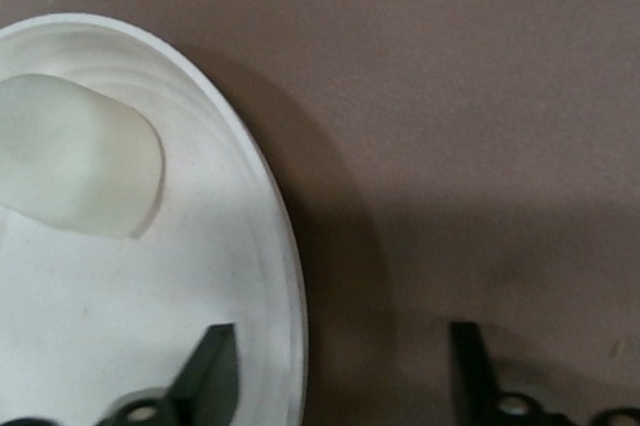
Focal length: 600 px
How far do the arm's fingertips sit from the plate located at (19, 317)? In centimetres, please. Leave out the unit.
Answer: 12.2
